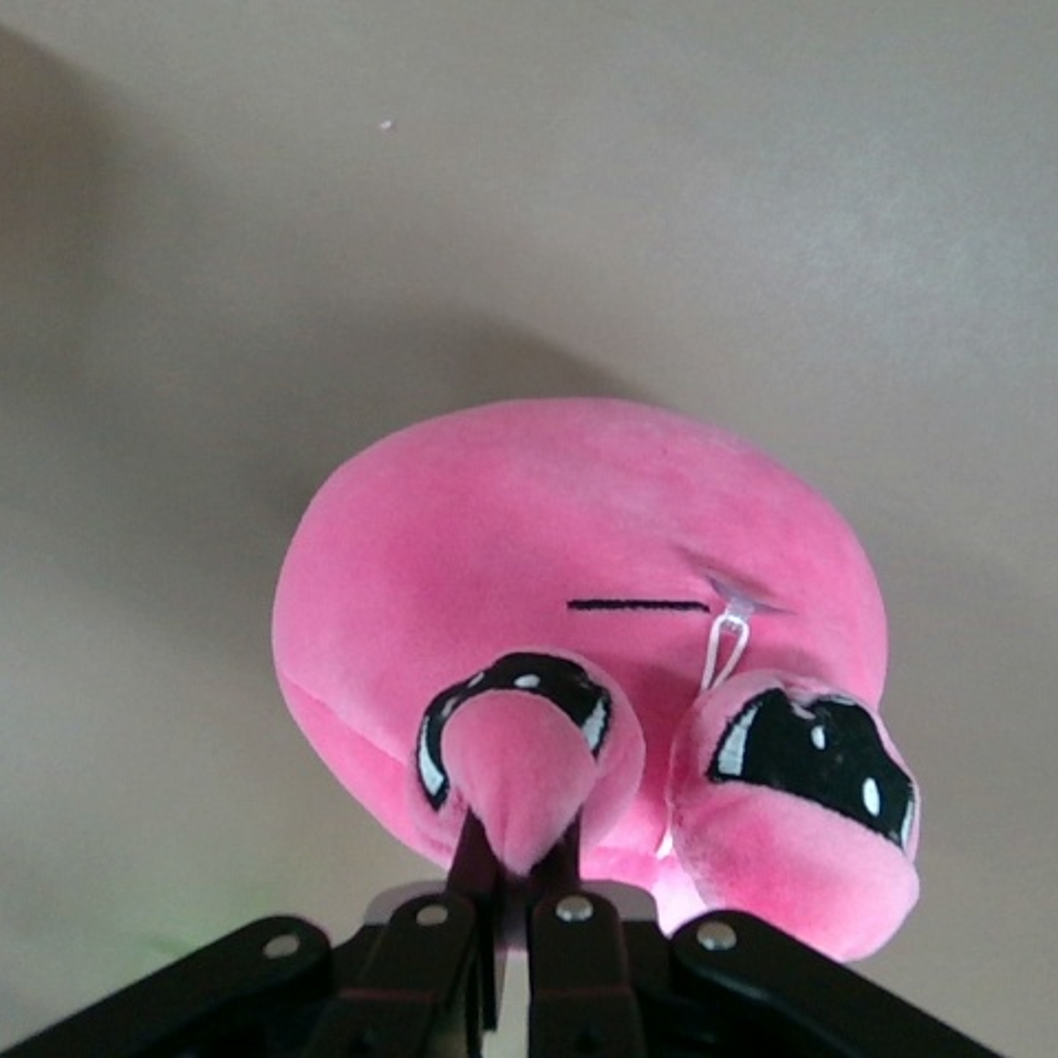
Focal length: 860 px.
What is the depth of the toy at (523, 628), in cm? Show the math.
Actual span ≈ 15.7 cm
Edges: (285, 563), (885, 728)
Span in pixels = √((885 - 285)² + (728 - 563)²) = 622 px
Distance = focal length × actual span / span in pixels = 860 × 15.7 / 622 = 21.7 cm
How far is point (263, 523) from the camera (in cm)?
50.8
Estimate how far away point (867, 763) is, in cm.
17.4
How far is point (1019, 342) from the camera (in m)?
0.427
